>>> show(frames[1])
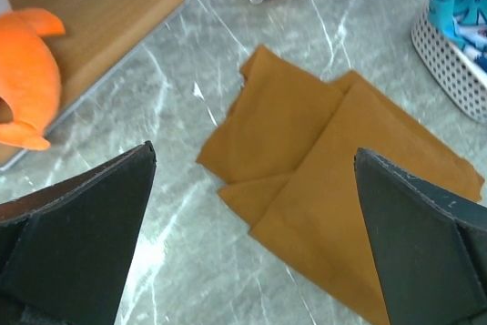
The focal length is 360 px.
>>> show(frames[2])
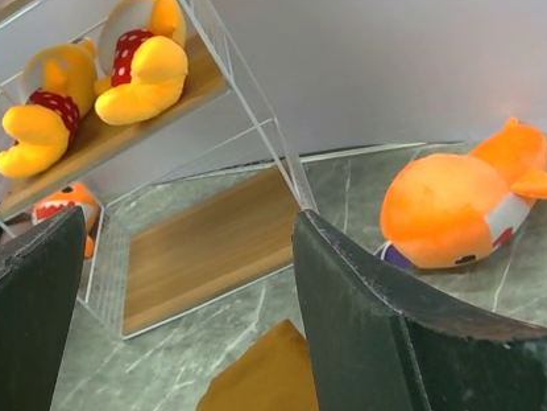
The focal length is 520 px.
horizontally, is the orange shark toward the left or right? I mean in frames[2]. right
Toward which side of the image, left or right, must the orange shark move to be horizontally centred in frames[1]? right
